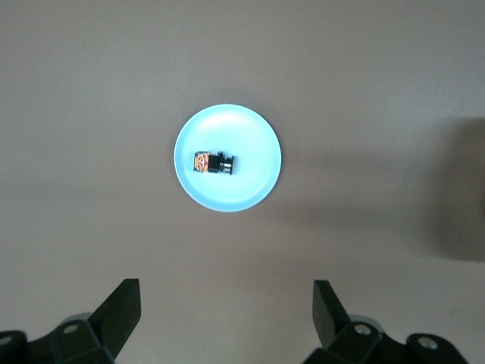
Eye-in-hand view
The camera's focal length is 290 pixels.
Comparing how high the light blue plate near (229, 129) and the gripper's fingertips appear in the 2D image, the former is higher.
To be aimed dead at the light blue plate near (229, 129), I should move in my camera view up.
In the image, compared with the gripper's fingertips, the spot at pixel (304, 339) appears lower.
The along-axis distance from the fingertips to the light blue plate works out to 358 millimetres.
